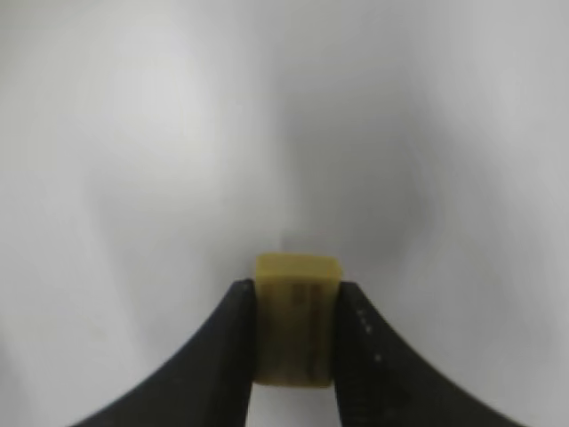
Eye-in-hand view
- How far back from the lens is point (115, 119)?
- Roughly 136mm.
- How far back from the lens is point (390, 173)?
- Roughly 143mm.
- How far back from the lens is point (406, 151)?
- Roughly 141mm.
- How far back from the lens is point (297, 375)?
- Roughly 115mm.
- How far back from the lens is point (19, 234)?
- Roughly 145mm.
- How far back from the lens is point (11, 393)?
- Roughly 159mm.
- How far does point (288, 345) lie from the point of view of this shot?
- Somewhere near 114mm.
